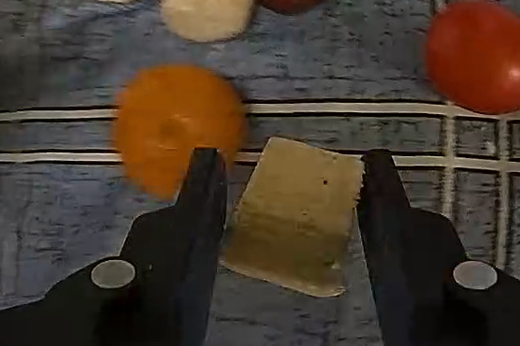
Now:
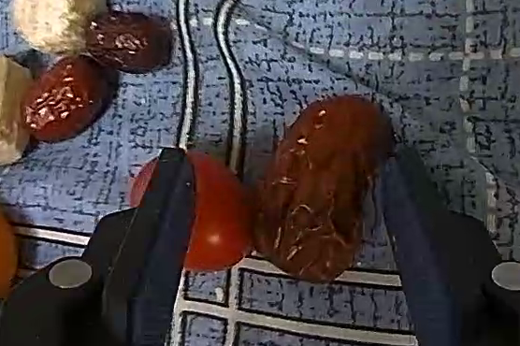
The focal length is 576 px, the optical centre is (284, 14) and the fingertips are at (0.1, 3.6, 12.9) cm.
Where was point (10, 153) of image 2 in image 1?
[233, 25]
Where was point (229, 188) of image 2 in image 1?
out of view
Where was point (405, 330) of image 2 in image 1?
out of view
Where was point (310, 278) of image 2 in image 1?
out of view
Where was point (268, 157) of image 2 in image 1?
out of view
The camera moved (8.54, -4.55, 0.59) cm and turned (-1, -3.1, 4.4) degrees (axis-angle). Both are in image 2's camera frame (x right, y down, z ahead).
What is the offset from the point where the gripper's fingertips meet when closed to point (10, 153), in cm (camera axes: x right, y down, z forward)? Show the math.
Same point in image 1: (233, 25)
Lens distortion: too large to triangulate
Depth ≈ 17.3 cm
Right of the camera ≈ -9.1 cm
Down from the camera ≈ 4.7 cm
Offset = (right, down, depth) − fingertips = (-9.1, 4.7, 17.3) − (0.1, 3.6, 12.9) = (-9.2, 1.1, 4.4) cm
Between the fingers? no
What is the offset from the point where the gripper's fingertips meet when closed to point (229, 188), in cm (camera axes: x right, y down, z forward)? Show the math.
Same point in image 1: out of view, so can't triangulate
Depth ≈ 13.2 cm
Right of the camera = (x − centre x) × depth ÷ focal length = (229 − 284) × 13.2 ÷ 576 = -1.3 cm
Down from the camera = (y − centre y) × depth ÷ focal length = (188 − 14) × 13.2 ÷ 576 = 4.0 cm
Offset = (right, down, depth) − fingertips = (-1.3, 4.0, 13.2) − (0.1, 3.6, 12.9) = (-1.4, 0.4, 0.3) cm
Between the fingers? yes
